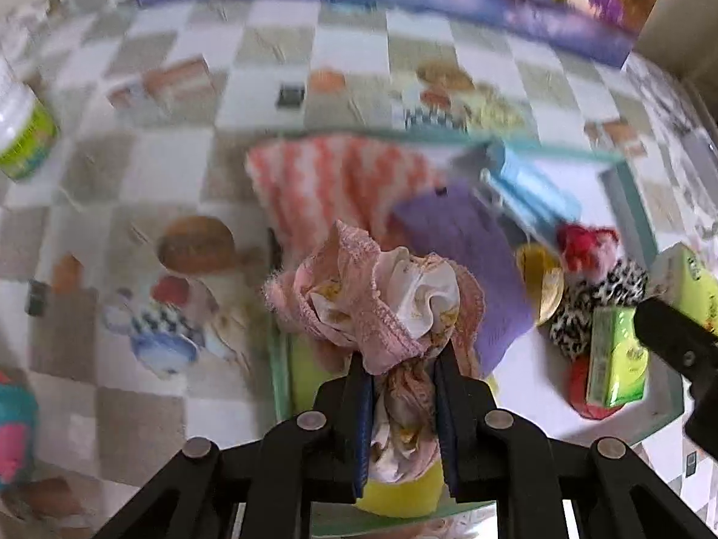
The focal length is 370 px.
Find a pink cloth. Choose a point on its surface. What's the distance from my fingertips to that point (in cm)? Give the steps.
Where the fingertips would meet: pixel (397, 351), depth ≈ 13.1 cm
Pink cloth: pixel (310, 184), depth ≈ 17.7 cm
Ahead = object depth - fingertip depth = 17.7 - 13.1 = 4.6 cm
Right of the fingertips ≈ -4.3 cm
Down from the fingertips ≈ -6.9 cm
Total distance = sqrt(ahead^2 + right^2 + down^2) = sqrt(4.6^2 + (-4.3)^2 + (-6.9)^2) = 9.3 cm
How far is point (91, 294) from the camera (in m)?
0.179
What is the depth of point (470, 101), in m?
0.298
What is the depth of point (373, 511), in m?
0.148
